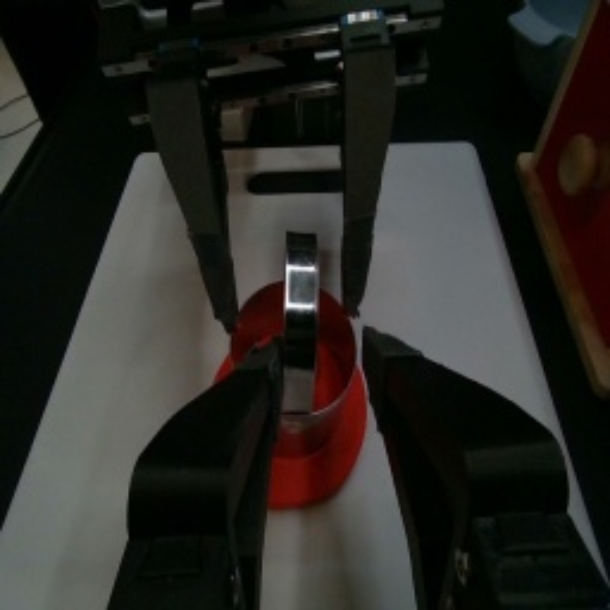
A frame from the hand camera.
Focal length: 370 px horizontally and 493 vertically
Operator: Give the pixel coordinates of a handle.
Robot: (306, 299)
